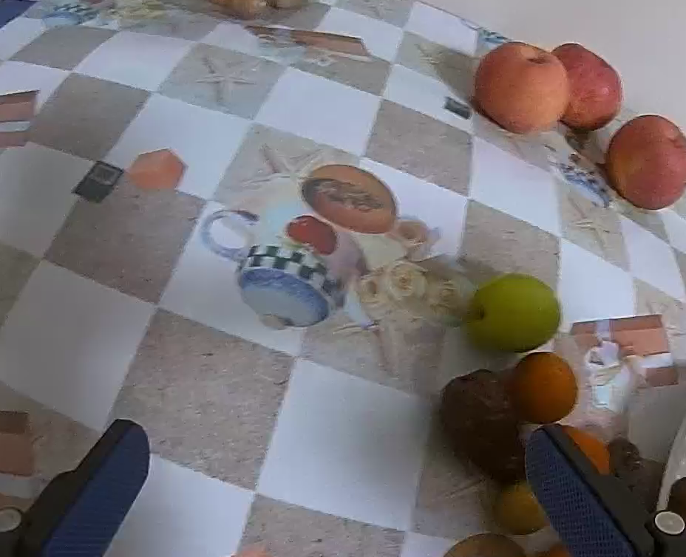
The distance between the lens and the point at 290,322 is 20.4 cm.
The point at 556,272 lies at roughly 25.4 cm from the camera.
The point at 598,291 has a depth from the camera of 25.6 cm.
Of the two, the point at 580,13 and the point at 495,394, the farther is the point at 580,13.
